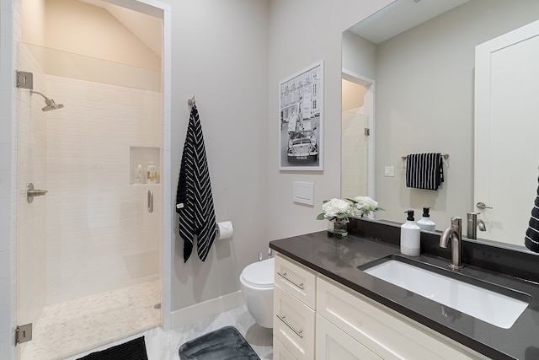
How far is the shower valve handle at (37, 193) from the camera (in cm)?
161.2
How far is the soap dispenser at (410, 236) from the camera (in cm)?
109.2
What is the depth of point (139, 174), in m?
2.164
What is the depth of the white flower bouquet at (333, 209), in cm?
136.8
